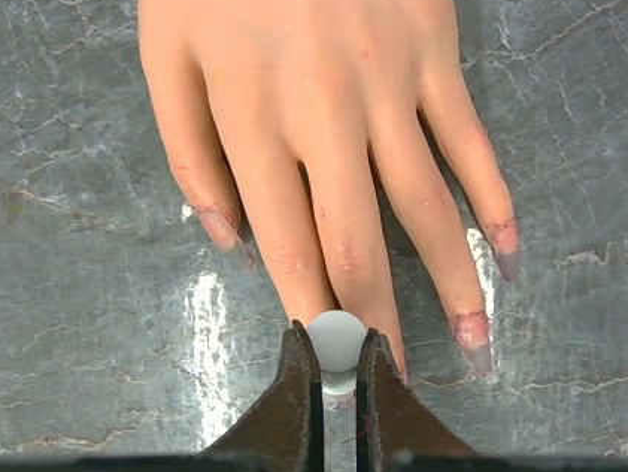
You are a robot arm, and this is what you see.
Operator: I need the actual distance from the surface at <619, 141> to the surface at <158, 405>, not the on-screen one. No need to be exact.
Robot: ~17 cm
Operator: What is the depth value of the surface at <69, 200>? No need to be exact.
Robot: ~20 cm
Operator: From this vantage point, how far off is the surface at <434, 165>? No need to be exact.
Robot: ~16 cm
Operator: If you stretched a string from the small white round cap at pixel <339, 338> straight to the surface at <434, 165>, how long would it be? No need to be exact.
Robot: ~6 cm
